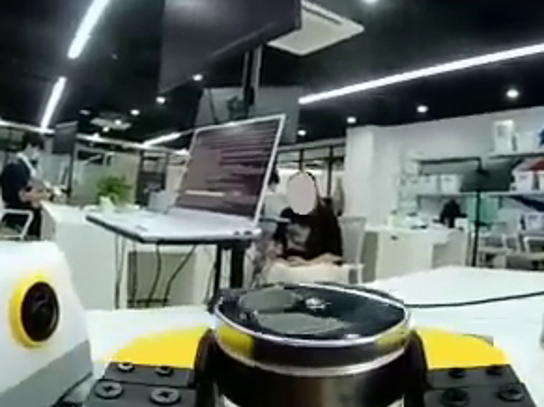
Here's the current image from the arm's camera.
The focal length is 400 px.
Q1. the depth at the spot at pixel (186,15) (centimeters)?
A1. 96.9

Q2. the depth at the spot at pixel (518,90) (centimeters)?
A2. 447.4

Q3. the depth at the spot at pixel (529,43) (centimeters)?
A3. 302.6

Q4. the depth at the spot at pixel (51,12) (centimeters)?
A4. 348.5

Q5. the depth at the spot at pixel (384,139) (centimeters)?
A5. 582.2

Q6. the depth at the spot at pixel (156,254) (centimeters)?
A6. 213.2

